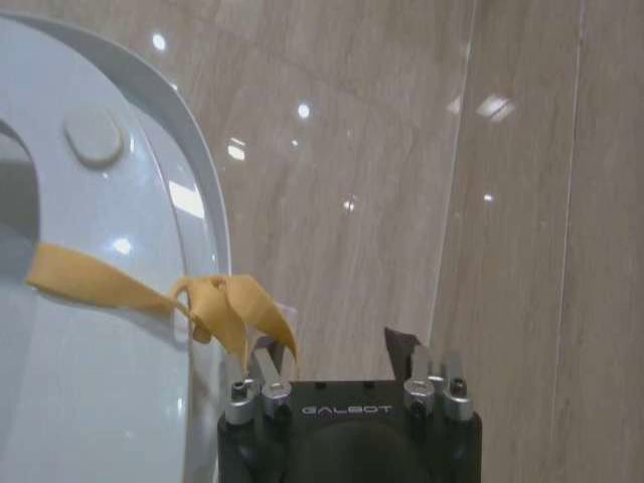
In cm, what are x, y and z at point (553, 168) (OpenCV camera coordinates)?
(28.5, -7.6, 40.6)

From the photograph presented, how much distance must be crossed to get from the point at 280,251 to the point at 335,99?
243 millimetres

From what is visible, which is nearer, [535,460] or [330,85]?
[535,460]

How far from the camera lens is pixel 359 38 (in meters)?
0.643

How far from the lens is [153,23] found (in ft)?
1.753

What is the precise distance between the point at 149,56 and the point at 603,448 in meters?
0.684

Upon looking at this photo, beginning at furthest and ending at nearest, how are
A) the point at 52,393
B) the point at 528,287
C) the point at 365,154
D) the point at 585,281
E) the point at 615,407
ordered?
the point at 365,154 > the point at 528,287 > the point at 585,281 > the point at 615,407 > the point at 52,393

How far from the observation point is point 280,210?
1.767 ft

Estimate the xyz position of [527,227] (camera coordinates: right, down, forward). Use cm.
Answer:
(26.3, -2.1, 42.5)

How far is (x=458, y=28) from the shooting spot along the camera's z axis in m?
0.714

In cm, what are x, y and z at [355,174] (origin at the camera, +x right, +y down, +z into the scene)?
(5.2, -10.1, 58.7)

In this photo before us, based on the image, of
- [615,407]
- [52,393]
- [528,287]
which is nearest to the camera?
[52,393]

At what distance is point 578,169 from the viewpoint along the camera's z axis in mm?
372

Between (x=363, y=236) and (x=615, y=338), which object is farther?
(x=363, y=236)

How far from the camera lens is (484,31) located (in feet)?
2.224

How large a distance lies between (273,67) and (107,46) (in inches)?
11.74

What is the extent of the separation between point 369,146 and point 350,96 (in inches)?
3.23

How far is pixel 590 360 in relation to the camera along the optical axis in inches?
12.06

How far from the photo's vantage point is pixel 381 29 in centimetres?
66.2

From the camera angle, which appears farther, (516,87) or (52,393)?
(516,87)

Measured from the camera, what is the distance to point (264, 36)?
587 mm

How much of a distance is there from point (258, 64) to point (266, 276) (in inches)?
11.20

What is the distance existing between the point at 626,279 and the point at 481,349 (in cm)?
19.0
